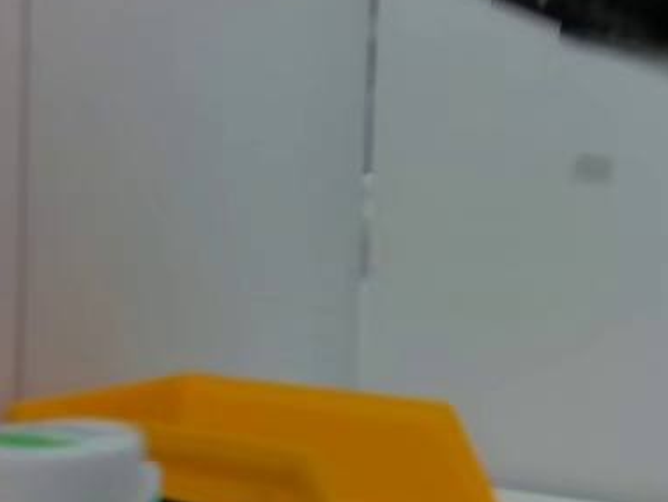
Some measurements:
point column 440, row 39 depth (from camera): 898 mm.
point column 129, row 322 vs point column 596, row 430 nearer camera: Point column 129, row 322.
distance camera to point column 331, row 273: 884 mm.
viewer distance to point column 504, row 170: 877 mm.
